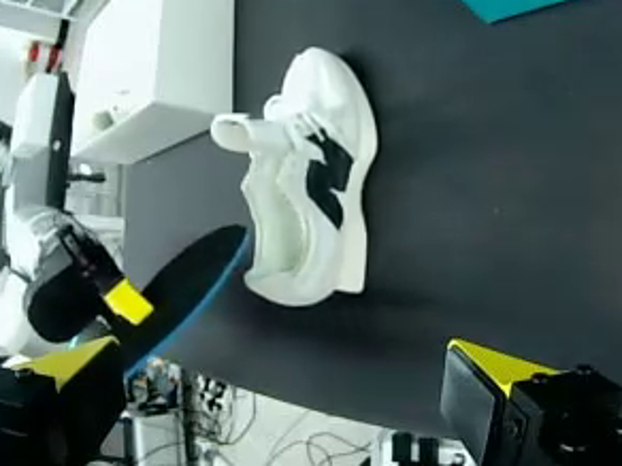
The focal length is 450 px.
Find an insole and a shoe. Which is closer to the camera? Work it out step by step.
Insole: pixel (182, 284), depth ≈ 37.7 cm
Shoe: pixel (307, 188), depth ≈ 43.3 cm
Comparison: 37.7 < 43.3
Closer to the camera: insole
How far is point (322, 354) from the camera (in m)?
0.51
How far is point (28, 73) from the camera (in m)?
4.58
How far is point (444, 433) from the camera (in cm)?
38.4
